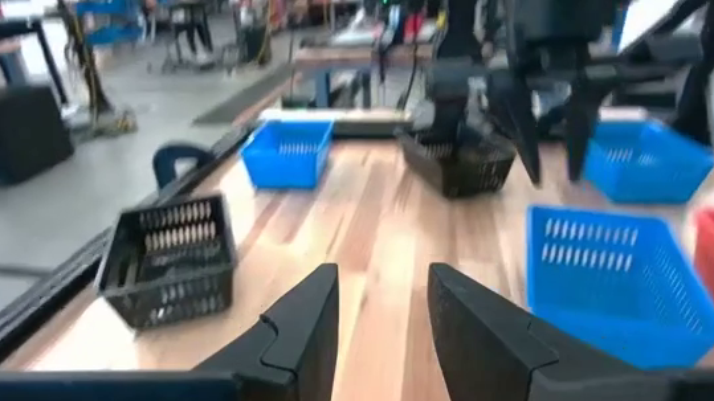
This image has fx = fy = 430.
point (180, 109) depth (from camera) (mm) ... 4022
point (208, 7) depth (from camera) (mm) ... 4696
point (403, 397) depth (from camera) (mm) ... 285
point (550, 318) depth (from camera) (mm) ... 283
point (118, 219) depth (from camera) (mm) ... 416
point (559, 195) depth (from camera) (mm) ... 531
